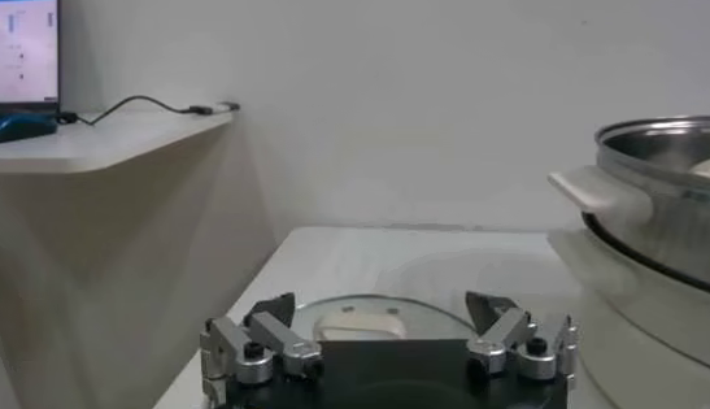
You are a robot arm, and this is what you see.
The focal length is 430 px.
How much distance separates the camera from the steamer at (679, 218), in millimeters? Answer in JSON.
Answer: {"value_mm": 270}
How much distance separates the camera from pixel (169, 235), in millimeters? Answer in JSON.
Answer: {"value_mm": 850}
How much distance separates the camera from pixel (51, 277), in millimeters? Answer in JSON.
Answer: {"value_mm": 943}
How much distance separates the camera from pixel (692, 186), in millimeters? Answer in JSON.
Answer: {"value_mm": 260}
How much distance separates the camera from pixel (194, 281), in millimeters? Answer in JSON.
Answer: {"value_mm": 872}
